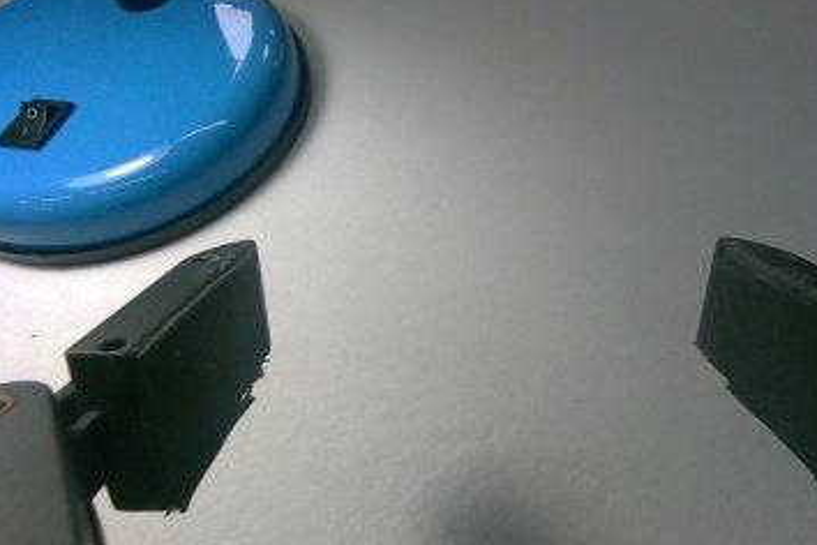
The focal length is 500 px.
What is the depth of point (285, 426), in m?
0.131
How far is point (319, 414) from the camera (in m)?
0.132
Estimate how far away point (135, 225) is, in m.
0.156
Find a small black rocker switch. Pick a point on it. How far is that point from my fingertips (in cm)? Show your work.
Where the fingertips would meet: pixel (486, 296), depth ≈ 11.2 cm
Small black rocker switch: pixel (33, 121), depth ≈ 16.0 cm
Ahead = object depth - fingertip depth = 16.0 - 11.2 = 4.8 cm
Right of the fingertips ≈ -14.1 cm
Down from the fingertips ≈ -5.3 cm
Distance = √(ahead² + right² + down²) = √(4.8² + (-14.1)² + (-5.3)²) = 15.8 cm
